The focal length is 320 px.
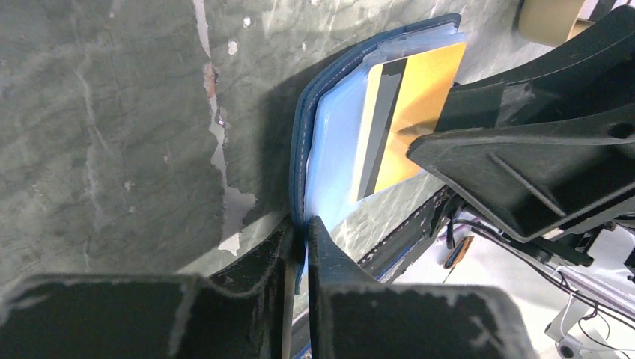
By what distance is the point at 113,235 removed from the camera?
0.100 metres

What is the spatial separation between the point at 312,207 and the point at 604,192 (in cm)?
13.0

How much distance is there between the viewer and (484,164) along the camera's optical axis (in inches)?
5.91

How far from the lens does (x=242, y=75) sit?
0.350 feet

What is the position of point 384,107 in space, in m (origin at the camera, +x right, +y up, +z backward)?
(0.030, 0.032, -0.141)

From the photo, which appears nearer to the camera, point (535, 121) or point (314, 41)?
point (314, 41)

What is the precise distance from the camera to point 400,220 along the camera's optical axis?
31.4cm

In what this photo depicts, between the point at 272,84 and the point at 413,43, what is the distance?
73 mm

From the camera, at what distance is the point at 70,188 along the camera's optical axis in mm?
85

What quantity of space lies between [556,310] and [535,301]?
0.078 metres

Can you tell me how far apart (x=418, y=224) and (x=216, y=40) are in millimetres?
329

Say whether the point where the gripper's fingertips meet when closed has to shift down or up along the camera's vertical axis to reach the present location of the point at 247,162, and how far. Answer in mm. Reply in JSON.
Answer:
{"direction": "up", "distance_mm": 25}

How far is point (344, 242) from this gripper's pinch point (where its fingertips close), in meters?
0.099

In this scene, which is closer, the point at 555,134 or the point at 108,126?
the point at 108,126

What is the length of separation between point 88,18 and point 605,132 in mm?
176

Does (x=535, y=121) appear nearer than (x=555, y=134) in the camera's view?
No

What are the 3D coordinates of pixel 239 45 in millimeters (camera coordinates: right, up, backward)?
(-24, 43, -100)

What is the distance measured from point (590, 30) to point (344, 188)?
150 millimetres

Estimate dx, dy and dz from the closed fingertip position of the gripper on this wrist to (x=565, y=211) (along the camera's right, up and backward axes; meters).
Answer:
(0.124, 0.003, -0.003)

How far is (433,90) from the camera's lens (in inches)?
6.20

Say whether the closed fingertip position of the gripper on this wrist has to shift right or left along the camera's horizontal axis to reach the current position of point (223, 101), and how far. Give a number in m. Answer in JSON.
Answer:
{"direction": "left", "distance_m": 0.025}

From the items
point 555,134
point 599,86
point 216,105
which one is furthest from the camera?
point 599,86

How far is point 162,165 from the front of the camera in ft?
0.333

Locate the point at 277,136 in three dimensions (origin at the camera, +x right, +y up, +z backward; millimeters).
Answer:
(-16, 18, -133)

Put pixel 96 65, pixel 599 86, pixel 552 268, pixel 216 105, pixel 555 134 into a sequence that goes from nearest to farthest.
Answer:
pixel 96 65 → pixel 216 105 → pixel 555 134 → pixel 599 86 → pixel 552 268

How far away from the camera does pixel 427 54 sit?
140 millimetres

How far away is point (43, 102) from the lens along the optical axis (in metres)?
0.072
